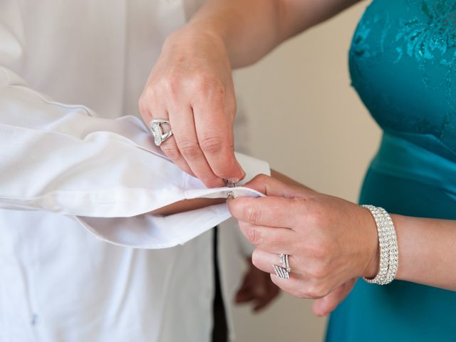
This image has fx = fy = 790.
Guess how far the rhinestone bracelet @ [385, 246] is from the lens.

Around 63.1 centimeters.

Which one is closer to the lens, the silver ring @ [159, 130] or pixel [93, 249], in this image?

The silver ring @ [159, 130].

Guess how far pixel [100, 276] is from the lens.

Around 77.1 centimeters.

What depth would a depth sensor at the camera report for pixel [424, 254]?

Around 63.7 centimeters.

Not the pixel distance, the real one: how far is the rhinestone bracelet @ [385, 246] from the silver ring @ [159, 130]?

Around 20.3 centimeters.

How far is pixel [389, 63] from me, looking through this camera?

Around 73.6 centimeters.

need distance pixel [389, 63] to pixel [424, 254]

Around 19.6 centimeters.

